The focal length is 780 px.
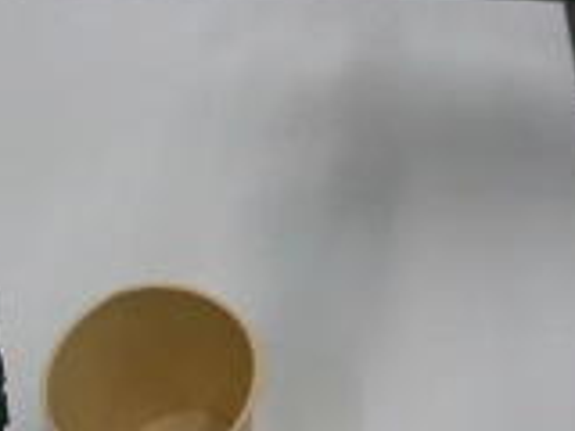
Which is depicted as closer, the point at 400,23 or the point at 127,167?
the point at 127,167

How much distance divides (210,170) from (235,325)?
0.558 feet

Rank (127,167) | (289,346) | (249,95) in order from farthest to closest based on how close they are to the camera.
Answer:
1. (249,95)
2. (127,167)
3. (289,346)

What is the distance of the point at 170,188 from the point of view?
423 mm

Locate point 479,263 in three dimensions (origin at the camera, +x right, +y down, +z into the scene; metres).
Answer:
(0.095, 0.024, 0.382)

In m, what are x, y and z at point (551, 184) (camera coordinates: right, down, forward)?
(0.141, -0.016, 0.415)

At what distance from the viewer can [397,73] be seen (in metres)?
0.48

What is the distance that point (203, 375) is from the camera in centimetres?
31.3

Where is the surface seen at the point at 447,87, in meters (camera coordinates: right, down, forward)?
(0.096, -0.076, 0.470)

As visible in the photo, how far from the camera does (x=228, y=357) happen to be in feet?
0.96

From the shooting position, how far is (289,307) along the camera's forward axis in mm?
369

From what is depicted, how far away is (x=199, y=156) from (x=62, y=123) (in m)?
0.09

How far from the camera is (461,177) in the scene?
421mm

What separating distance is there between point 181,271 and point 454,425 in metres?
0.15

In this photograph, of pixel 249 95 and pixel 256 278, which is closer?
pixel 256 278

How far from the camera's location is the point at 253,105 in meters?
0.46

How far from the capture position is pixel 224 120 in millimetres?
457

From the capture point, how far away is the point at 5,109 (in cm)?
47.0

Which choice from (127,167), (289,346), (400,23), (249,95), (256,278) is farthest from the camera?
(400,23)

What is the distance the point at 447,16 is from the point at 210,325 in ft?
1.03

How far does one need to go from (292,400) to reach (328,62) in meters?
0.23

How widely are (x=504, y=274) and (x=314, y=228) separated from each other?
0.10m

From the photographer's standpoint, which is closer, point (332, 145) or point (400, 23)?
point (332, 145)
